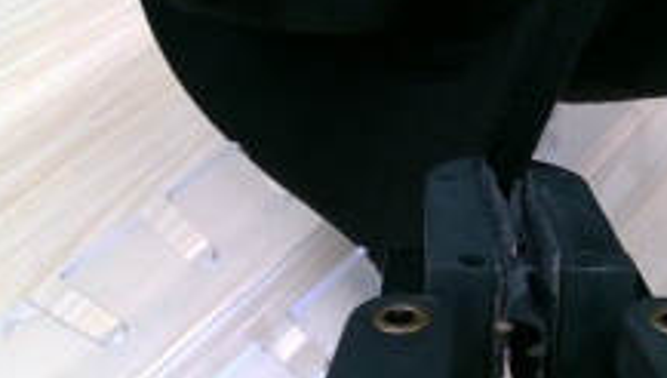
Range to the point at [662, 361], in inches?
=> 2.5 in, roughly.
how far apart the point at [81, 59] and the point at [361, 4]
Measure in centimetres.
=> It comes to 29.4 cm.
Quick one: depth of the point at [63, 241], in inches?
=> 12.5 in, roughly.
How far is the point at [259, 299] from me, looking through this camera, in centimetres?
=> It's about 27.0 cm away.
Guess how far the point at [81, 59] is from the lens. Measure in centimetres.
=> 39.9 cm from the camera.
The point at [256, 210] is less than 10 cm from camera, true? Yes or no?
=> no
